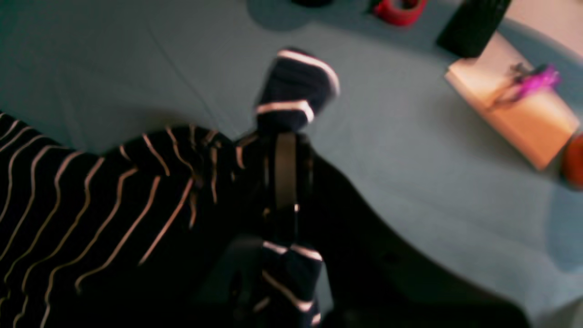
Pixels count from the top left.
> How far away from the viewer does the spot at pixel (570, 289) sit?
Approximately 22.8 cm.
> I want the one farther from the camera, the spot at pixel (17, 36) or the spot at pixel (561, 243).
The more distant is the spot at pixel (17, 36).
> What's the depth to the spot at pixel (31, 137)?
Roughly 24.4 cm from the viewpoint.
